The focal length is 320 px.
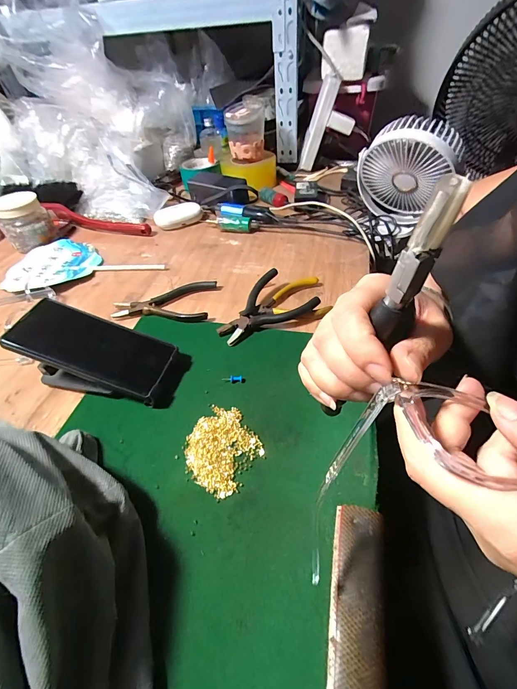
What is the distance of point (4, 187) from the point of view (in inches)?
27.39

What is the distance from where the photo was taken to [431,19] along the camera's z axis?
83.2 cm

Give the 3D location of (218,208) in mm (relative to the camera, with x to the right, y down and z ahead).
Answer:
(-78, -263, 627)

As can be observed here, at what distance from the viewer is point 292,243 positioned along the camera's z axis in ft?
1.839

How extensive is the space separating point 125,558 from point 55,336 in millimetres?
230

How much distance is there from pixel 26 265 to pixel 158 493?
0.496m

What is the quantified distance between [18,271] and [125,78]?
0.535 meters

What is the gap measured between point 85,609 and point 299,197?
656 millimetres

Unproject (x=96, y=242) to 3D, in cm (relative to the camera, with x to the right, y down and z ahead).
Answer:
(-31.7, -20.0, 63.0)

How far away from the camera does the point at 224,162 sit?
72.5 centimetres

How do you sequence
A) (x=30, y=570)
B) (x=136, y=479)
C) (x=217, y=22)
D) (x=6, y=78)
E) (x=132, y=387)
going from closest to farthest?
(x=30, y=570), (x=136, y=479), (x=132, y=387), (x=217, y=22), (x=6, y=78)

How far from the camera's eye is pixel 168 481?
0.288 m

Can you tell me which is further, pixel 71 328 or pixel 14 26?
pixel 14 26

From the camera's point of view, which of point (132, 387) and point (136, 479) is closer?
point (136, 479)

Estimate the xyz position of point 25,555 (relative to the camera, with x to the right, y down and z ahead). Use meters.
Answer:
(-0.123, 0.112, 0.169)

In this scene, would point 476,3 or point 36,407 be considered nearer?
point 36,407

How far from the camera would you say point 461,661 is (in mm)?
275

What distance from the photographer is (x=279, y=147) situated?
29.64 inches

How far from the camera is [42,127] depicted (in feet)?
2.181

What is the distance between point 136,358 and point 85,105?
0.669 meters

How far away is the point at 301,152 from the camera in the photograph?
30.66 inches

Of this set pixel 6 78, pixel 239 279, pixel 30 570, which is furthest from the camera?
pixel 6 78

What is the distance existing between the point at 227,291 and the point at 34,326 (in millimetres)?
243
